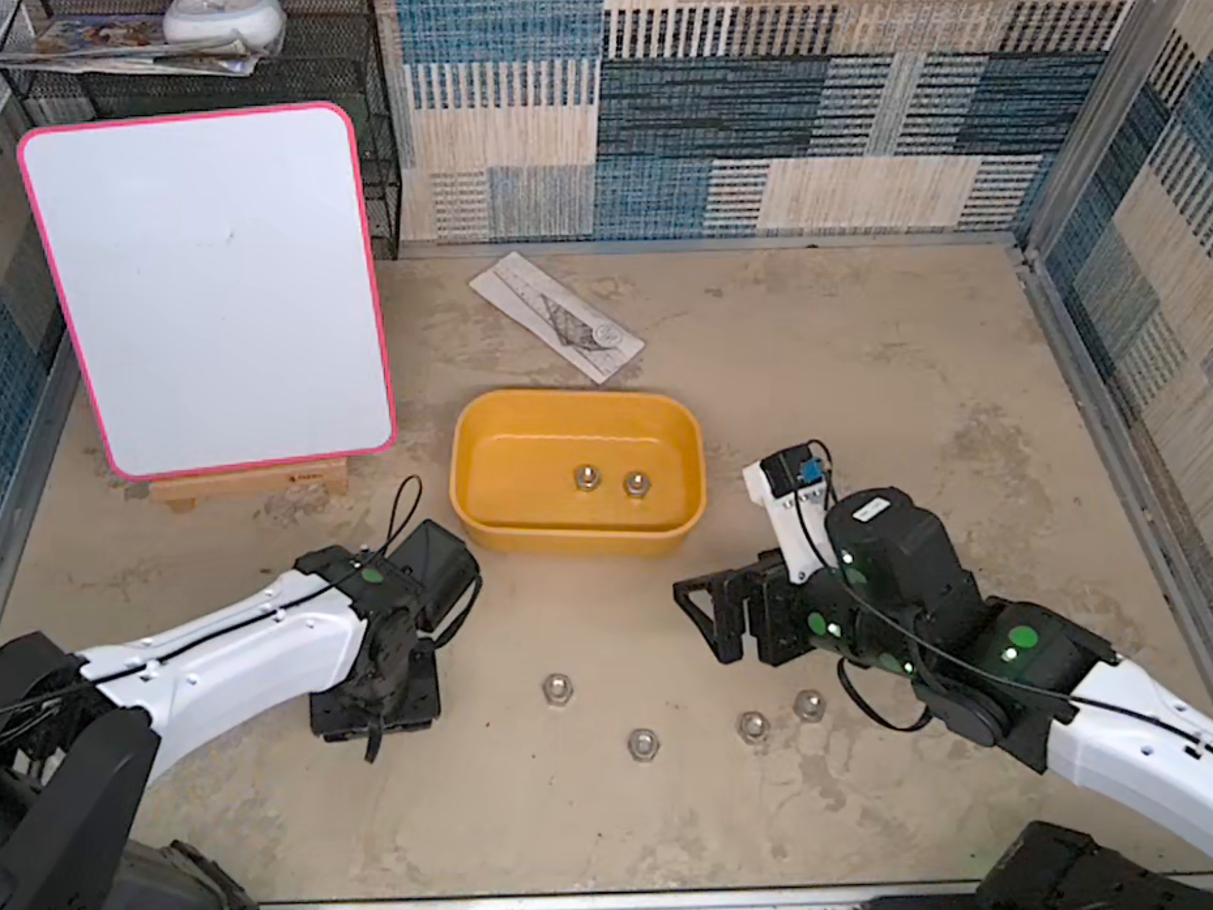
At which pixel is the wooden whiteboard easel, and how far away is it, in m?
(188, 494), 0.991 m
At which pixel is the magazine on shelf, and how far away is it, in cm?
(102, 43), 93.1 cm
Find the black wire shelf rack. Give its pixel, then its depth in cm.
(330, 7), 92.6 cm
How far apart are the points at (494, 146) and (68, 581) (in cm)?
64.3
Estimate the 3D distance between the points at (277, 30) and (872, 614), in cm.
69.6
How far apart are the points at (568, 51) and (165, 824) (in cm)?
82.7
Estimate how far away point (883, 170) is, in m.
1.19
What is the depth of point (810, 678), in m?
0.89
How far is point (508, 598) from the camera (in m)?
0.94
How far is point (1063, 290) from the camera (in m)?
1.22
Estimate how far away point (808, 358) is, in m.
1.12
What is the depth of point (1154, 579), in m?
0.96
